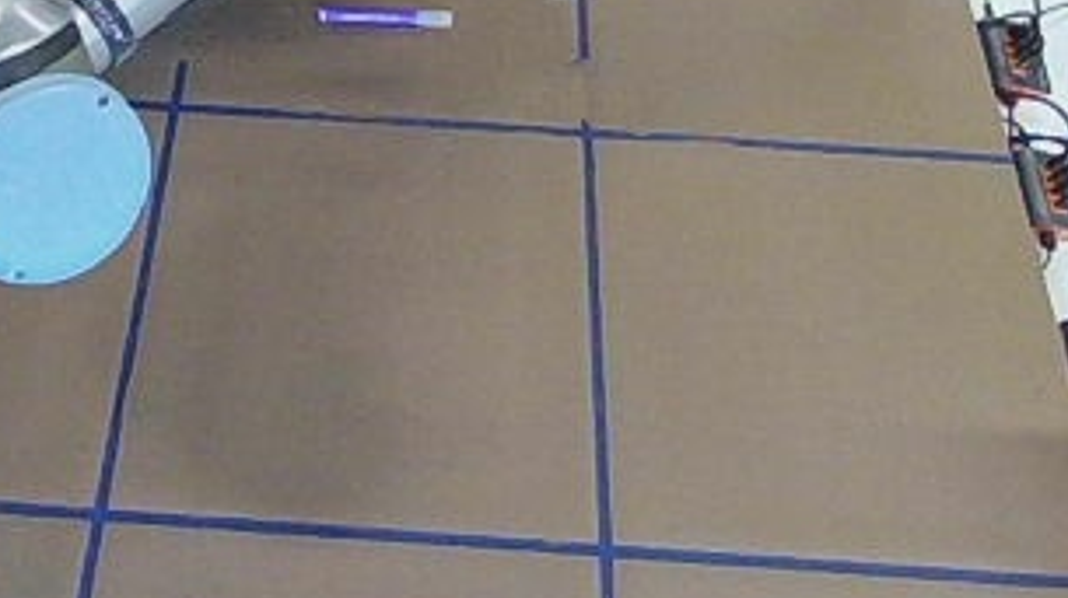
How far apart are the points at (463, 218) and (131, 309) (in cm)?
30.9
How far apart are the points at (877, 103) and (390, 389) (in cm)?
56.9
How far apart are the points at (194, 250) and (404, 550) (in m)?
0.327
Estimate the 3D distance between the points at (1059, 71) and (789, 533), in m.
0.700
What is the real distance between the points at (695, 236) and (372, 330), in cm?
31.0
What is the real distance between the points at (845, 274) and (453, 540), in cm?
43.5
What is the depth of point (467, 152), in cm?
122.3
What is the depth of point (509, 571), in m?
0.999
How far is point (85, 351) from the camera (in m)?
1.108
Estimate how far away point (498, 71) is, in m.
1.279
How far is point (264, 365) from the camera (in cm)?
109.9
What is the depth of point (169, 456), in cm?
105.1
